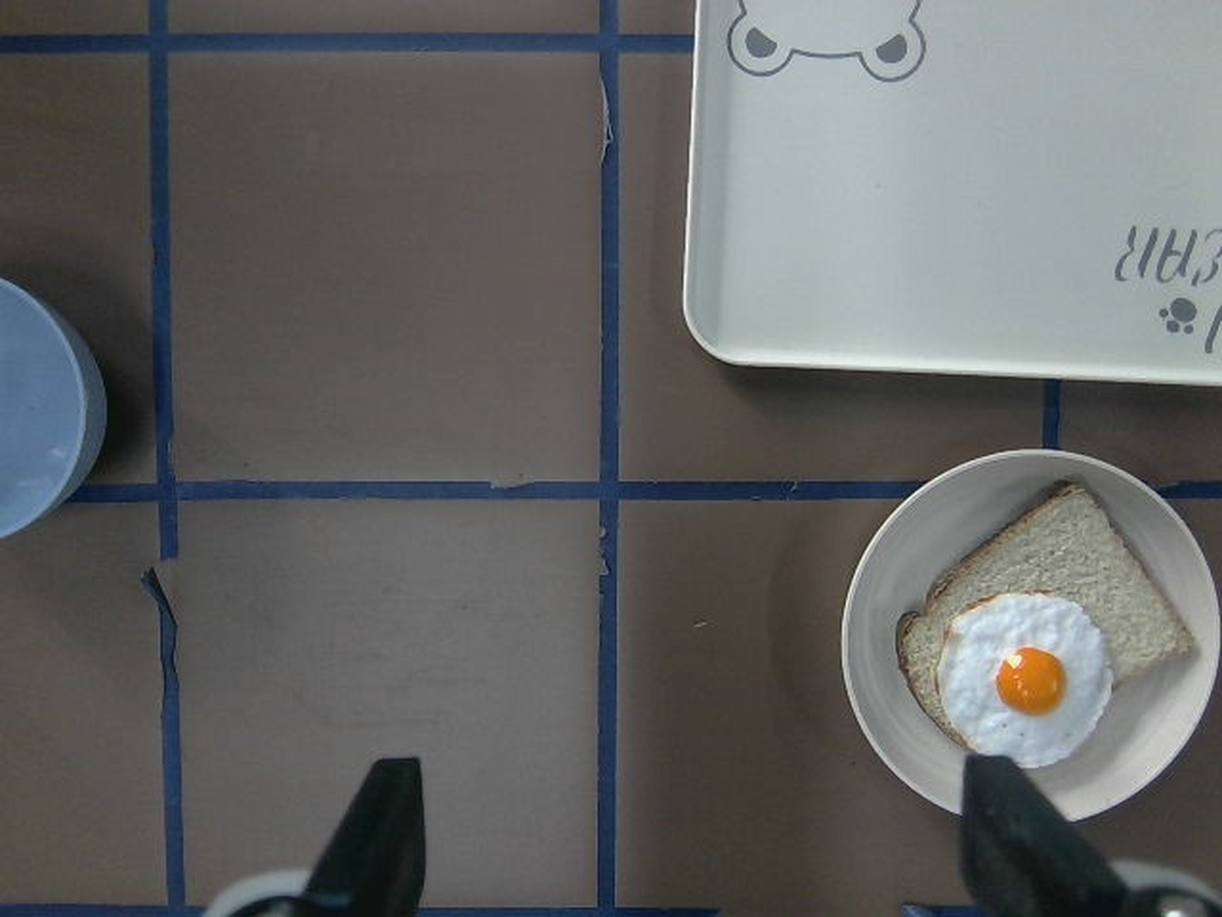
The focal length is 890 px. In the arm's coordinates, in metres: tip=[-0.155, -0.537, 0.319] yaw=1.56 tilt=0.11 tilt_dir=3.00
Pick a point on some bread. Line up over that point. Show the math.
Bread: at (1062, 549)
Where the gripper would land: (636, 563)
Gap right in the picture ≈ 0.223 m
Gap up in the picture ≈ 0.006 m
Picture right, in the arm's axes = (cos(yaw), sin(yaw)) = (cos(1.56), sin(1.56)) = (0.011, 1.000)
Picture up, in the arm's axes = (-sin(yaw), cos(yaw)) = (-1.000, 0.011)
Move = gap right × picture right + gap up × picture up = 0.223 × (0.011, 1.000) + 0.006 × (-1.000, 0.011) = (-0.004, 0.223) m
New position = tip + move = (-0.155, -0.537) + (-0.004, 0.223) = (-0.159, -0.314) m
Length of the move = √((-0.004)² + 0.223²) = 0.223 m
Already lined up (within 0.02 m)? 0.223 ≥ 0.02, so no
